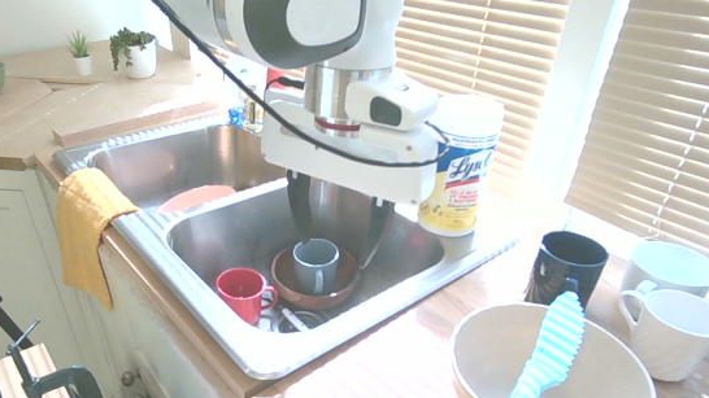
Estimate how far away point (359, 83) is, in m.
0.45
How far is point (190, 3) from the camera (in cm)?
42.4
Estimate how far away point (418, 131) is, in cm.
45.9
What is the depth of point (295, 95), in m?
0.53
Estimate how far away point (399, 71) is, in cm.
48.6
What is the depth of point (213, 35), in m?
0.42
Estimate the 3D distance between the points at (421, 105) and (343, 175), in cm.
11.2
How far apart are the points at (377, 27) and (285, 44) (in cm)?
10.2
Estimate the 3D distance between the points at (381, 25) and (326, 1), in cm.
7.6
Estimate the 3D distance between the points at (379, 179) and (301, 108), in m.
0.11
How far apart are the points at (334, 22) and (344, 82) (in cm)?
7.0
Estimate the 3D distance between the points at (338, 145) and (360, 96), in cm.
6.9
